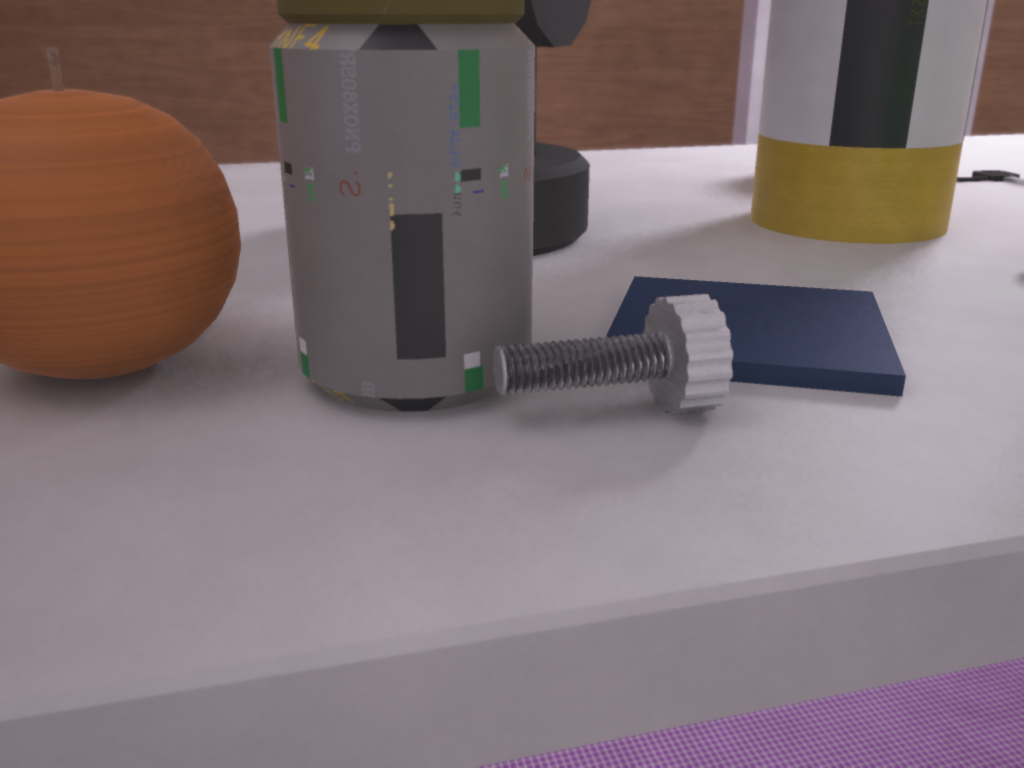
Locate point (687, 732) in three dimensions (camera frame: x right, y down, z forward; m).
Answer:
(0.244, 0.484, 1.290)

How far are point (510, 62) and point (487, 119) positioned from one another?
1.4cm

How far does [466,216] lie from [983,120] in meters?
2.504

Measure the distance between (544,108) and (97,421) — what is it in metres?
2.570

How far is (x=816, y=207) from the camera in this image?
401 millimetres

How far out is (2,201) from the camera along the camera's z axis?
20.7 cm

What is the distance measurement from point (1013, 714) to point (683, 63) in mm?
1796

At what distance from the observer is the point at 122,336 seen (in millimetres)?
226

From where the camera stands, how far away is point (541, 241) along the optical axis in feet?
1.223

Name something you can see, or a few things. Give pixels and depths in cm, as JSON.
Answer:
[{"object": "jar", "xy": [406, 194], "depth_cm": 20.5}, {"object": "tile", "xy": [787, 333], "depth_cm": 26.9}]

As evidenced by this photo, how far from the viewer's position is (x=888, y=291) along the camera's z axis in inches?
13.00

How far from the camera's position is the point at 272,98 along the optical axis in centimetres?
291.9

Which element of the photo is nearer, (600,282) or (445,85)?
(445,85)

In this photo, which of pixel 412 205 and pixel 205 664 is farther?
pixel 412 205

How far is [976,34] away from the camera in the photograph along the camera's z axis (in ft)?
1.243

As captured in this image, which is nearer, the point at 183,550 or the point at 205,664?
the point at 205,664

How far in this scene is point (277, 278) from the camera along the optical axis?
0.346 m

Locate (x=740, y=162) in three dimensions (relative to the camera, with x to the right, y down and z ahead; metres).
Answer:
(0.151, -0.146, 0.612)
